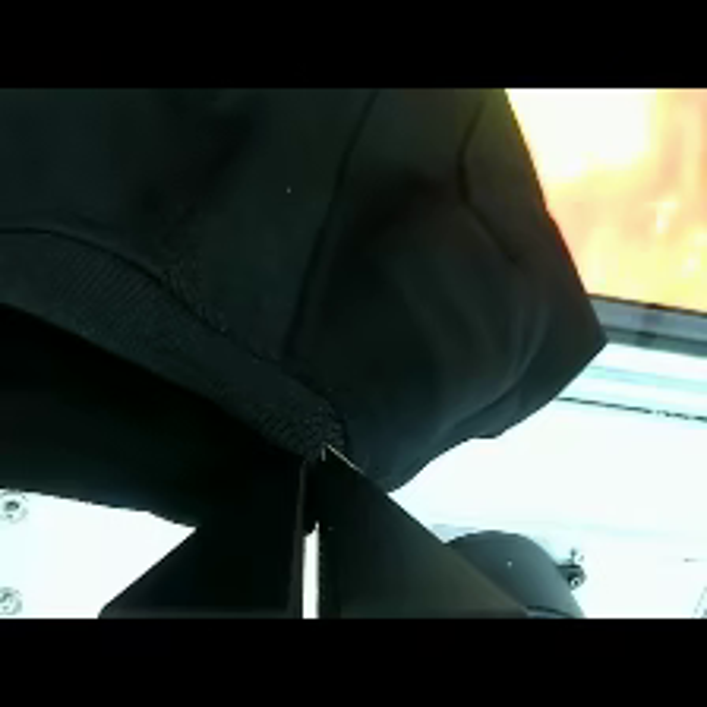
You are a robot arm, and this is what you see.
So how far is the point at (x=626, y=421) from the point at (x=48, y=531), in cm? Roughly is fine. The point at (x=626, y=421) and the point at (x=48, y=531) are 36 cm apart.
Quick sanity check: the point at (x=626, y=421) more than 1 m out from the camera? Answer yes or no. No.
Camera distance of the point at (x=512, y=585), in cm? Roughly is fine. Seen from the camera, the point at (x=512, y=585) lies at a depth of 40 cm.
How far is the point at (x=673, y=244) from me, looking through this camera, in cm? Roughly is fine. The range from the camera to the point at (x=673, y=244) is 40 cm.
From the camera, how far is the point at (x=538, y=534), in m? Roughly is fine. In this image, the depth of the point at (x=538, y=534) is roughly 0.46 m.
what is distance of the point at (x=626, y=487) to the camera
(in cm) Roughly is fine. The range from the camera to the point at (x=626, y=487) is 45 cm.
